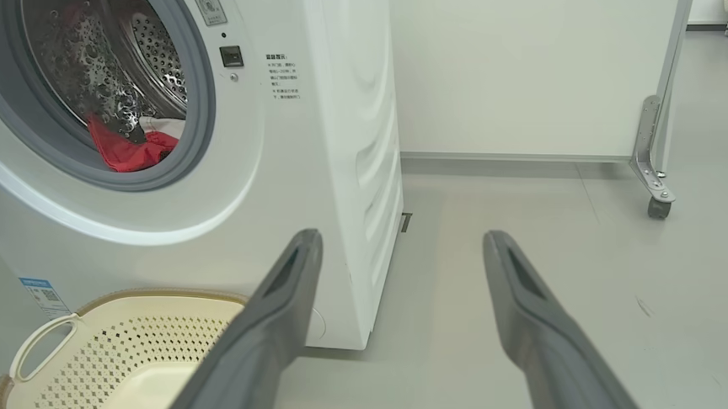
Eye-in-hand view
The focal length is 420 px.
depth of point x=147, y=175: 578 millimeters
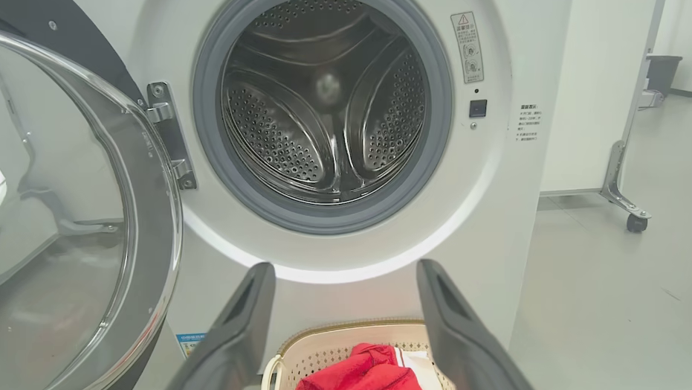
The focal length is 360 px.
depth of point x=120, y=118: 340 millimeters
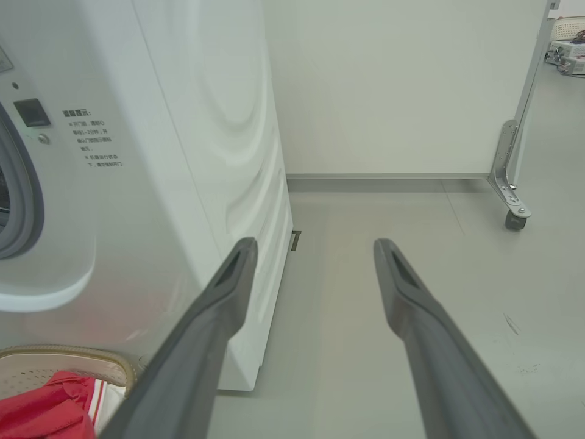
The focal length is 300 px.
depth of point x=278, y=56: 792 millimeters
